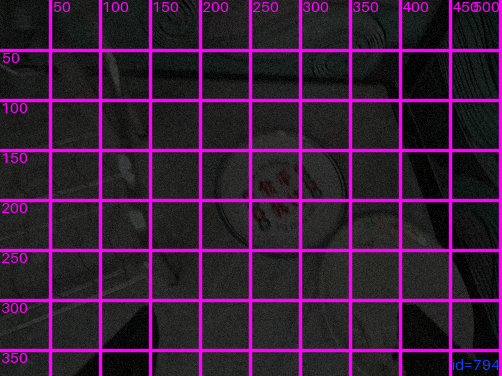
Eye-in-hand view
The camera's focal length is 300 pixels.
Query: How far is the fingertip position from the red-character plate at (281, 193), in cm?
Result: The separation between the fingertips and the red-character plate at (281, 193) measures 36.8 centimeters.
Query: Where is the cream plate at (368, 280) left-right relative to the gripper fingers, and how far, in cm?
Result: Centering the tool tip on the cream plate at (368, 280) calls for a sideways translation of 12.9 centimeters to the right.
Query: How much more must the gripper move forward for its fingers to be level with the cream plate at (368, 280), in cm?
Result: The forward distance from the fingertips along the gripper's pointing direction to the cream plate at (368, 280) is 22.6 centimeters.
